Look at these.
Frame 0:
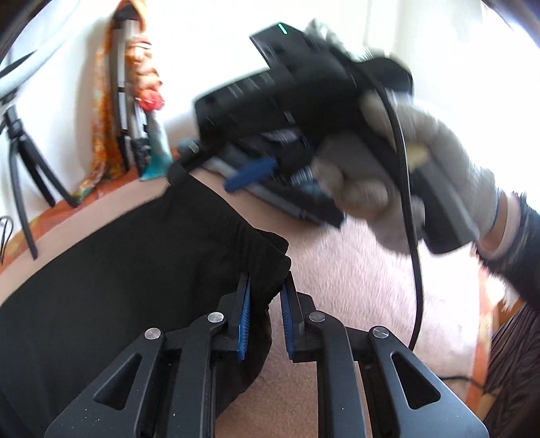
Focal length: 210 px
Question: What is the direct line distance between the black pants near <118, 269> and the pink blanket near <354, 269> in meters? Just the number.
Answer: 0.230

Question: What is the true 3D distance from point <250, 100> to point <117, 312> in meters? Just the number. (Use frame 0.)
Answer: 0.173

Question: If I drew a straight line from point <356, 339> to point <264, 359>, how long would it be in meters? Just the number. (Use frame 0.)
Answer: 0.087

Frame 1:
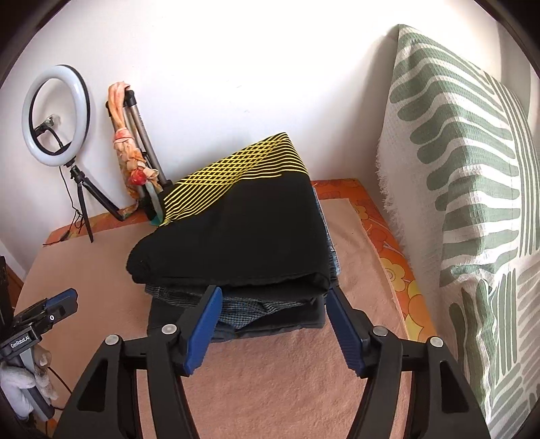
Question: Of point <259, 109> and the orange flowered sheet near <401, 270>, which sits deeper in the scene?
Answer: point <259, 109>

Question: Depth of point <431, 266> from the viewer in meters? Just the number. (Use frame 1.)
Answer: 0.280

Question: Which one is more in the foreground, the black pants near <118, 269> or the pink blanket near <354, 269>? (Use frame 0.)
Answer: black pants

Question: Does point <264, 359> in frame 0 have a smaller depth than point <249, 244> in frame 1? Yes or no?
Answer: yes

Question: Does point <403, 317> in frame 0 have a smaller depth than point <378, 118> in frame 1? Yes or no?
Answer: yes

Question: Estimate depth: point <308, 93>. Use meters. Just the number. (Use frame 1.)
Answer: 0.339

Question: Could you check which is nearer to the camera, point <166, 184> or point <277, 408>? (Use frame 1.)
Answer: point <277, 408>

